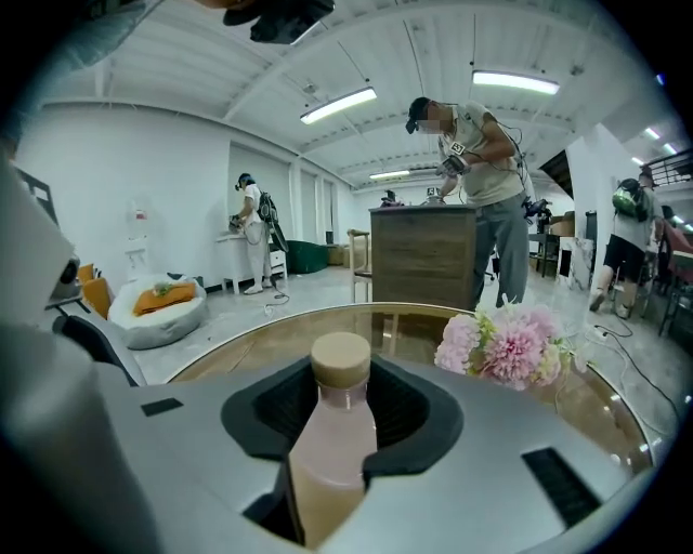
Query: From the camera's viewpoint, is the table at (260,340) closer in than the wooden counter at (422,255)? (Y/N)
Result: Y.
Query: distance from camera to pixel (384,162) (inches)?
Result: 152.6
Query: So how far away from us is pixel (292,354) in this picture (inches)?
Result: 11.2
Query: Find the difference in distance from the camera, pixel (199,261) versus pixel (417,279). In inches, please.
Result: 47.1
Query: In this picture, how far from the camera is pixel (492,219) (inches)?
Result: 28.5
Query: I'd like the distance from the camera to pixel (286,202). In inches, please.
Result: 134.8
Query: So how far away from us is pixel (365,175) in this picture (inches)?
Result: 177.9
Query: What's the length of the vector from pixel (292,354) to the wooden counter at (422,255) (inches)?
Result: 25.0
